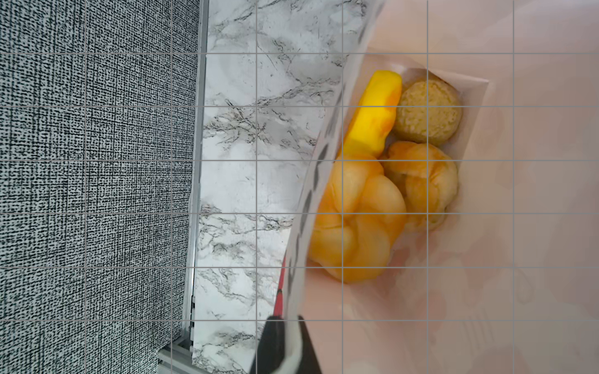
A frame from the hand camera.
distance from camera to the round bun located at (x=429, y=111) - 8.6 inches
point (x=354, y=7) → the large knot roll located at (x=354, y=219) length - 9.8 inches
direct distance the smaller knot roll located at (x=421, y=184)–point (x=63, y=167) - 14.3 inches
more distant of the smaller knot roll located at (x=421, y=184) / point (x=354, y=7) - Point (x=354, y=7)
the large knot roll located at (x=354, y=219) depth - 7.6 inches
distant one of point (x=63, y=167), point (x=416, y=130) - Point (x=63, y=167)
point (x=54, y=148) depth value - 11.1 inches
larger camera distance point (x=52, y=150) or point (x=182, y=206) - Point (x=182, y=206)
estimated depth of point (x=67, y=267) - 12.2 inches
